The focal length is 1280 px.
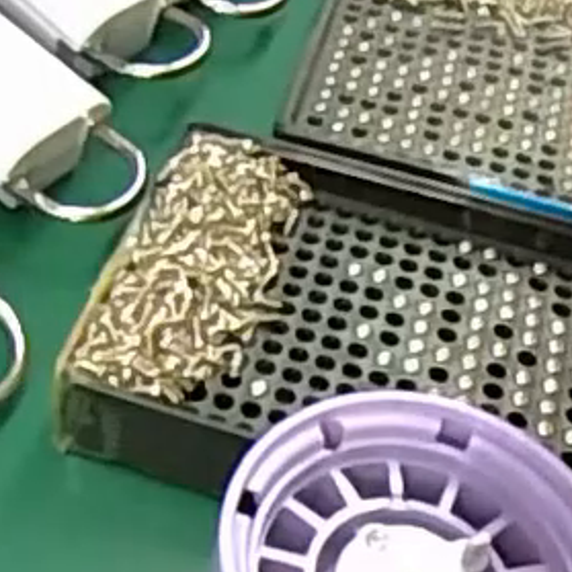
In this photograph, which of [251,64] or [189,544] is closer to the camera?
[189,544]

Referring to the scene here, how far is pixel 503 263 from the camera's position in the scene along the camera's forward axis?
31.3cm

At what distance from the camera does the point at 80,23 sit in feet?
1.12

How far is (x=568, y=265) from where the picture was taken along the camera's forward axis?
316 mm

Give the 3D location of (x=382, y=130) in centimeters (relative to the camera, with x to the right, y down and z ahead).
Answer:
(2.5, -4.1, 34.3)

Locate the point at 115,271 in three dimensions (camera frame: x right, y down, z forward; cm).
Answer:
(-3.7, -0.3, 27.7)

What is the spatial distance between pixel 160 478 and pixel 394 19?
16.7 cm

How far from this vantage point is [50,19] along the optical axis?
0.34 metres

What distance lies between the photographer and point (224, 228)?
0.29 metres

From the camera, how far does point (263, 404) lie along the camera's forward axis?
27.3 centimetres

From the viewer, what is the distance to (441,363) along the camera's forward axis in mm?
289

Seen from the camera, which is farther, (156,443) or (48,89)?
(48,89)

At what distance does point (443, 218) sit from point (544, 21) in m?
0.10

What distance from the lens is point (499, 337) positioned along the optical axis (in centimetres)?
29.6

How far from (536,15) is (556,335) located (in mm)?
125

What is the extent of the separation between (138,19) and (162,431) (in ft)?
0.44

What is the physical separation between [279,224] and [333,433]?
96mm

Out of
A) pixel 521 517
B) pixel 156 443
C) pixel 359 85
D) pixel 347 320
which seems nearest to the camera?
pixel 521 517

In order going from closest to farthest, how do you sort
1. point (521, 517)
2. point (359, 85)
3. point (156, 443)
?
point (521, 517), point (156, 443), point (359, 85)

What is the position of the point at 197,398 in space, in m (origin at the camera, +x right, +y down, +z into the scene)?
(-0.019, 0.024, 0.270)

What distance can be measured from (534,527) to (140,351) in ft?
0.29

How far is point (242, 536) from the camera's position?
0.20m

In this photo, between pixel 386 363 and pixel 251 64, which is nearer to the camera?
pixel 386 363
